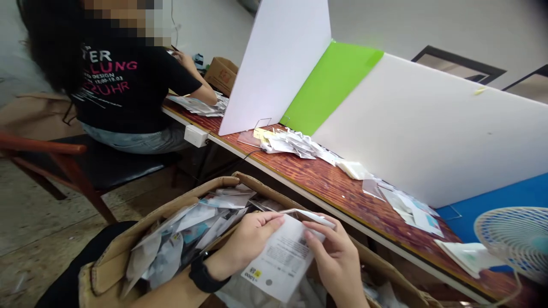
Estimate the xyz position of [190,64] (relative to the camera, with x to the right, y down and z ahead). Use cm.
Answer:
(-35.4, -53.8, 60.8)

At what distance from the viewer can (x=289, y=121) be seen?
3.119 ft

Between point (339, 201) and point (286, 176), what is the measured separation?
0.705ft

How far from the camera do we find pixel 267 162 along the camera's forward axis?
49.9 cm

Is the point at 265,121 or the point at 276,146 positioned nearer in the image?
the point at 276,146

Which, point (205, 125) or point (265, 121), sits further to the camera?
point (265, 121)

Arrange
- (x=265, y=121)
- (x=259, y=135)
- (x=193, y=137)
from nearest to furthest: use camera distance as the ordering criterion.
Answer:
(x=193, y=137) < (x=259, y=135) < (x=265, y=121)

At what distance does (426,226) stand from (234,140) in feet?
2.924

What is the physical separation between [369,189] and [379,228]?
278 mm

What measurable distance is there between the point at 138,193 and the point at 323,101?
4.622ft

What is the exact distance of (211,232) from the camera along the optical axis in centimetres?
32.9

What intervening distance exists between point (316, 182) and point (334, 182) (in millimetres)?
113

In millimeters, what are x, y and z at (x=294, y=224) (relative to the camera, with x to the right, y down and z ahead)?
(47, 168, 238)

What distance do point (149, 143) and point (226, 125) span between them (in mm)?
387

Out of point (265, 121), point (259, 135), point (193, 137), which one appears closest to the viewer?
point (193, 137)

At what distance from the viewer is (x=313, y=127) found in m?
0.862

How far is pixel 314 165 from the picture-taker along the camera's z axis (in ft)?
2.086

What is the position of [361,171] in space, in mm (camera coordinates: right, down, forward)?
(489, 122, 702)

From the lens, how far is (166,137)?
0.624 metres

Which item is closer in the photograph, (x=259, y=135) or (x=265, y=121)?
(x=259, y=135)

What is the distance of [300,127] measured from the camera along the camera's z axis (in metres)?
0.913

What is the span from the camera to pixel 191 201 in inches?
15.06

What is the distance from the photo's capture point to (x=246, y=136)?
1.979 ft
